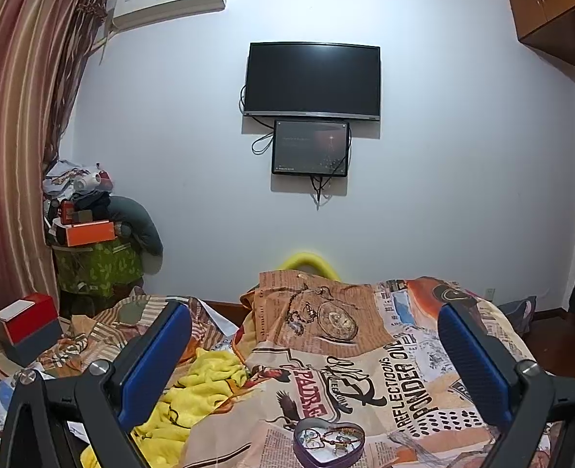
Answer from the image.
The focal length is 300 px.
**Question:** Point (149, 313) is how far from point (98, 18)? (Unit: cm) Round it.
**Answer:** About 213 cm, straight-line.

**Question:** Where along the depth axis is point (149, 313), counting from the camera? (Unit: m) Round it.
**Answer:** The camera is 1.08 m from point (149, 313).

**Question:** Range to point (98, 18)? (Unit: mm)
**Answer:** It's 1443 mm away.

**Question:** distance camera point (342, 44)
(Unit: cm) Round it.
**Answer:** I'd estimate 138 cm.

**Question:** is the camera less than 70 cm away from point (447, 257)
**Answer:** no

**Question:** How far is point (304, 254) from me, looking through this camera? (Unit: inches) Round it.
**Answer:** About 66 in.

